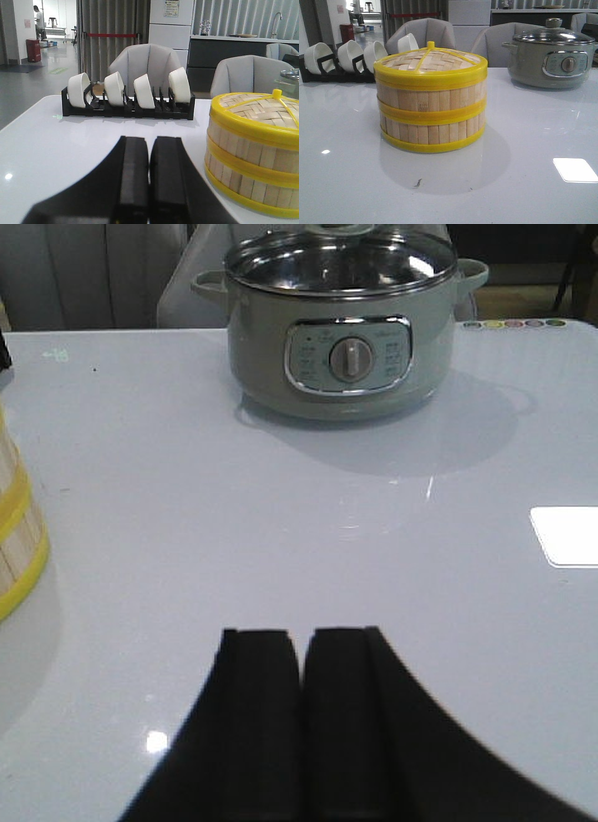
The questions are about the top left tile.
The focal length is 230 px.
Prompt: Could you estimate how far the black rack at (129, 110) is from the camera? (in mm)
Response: 706 mm.

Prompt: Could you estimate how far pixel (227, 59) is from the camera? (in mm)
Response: 1145 mm.

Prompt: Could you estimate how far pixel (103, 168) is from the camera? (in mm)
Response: 86 mm.

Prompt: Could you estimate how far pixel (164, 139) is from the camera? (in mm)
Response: 112 mm.

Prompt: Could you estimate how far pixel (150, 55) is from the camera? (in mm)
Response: 1586 mm.

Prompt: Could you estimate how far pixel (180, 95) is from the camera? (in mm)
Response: 706 mm.

